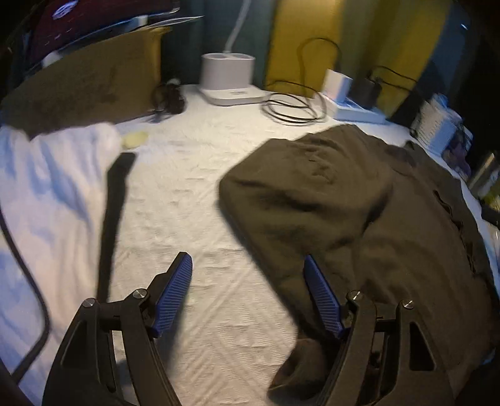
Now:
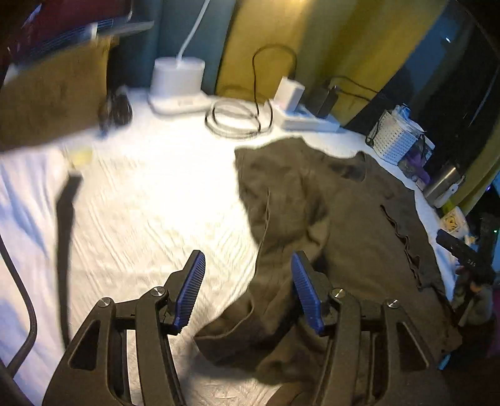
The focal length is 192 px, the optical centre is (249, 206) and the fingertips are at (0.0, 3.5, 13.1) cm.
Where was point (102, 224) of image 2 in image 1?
[159, 200]
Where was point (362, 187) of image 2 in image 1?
[417, 174]
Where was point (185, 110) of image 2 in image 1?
[239, 100]
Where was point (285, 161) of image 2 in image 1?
[345, 146]
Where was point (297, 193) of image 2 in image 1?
[358, 177]
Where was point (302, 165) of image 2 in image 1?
[361, 150]
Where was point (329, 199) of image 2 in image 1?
[388, 184]
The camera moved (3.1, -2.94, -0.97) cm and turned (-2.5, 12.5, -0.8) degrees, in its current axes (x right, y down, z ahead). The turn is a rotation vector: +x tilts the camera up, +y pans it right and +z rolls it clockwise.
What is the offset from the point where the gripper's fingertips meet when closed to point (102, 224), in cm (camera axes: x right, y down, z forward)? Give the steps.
Match in image 1: (159, 200)
Lens distortion: too large to triangulate
Depth ≈ 13.8 cm
Right of the camera ≈ -13.6 cm
Down from the camera ≈ 1.7 cm
Offset = (right, down, depth) - fingertips = (-13.6, 1.7, 13.8) - (0.0, 3.5, 13.1) = (-13.6, -1.8, 0.7) cm
Would the fingertips close on that exact spot? no
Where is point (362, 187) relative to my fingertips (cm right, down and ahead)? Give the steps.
Match in image 1: (417, 174)
Lens distortion: too large to triangulate
Depth ≈ 29.3 cm
Right of the camera ≈ 20.0 cm
Down from the camera ≈ -3.3 cm
Offset = (right, down, depth) - fingertips = (20.0, -3.3, 29.3) - (0.0, 3.5, 13.1) = (20.0, -6.8, 16.2) cm
Would the fingertips close on that exact spot? no
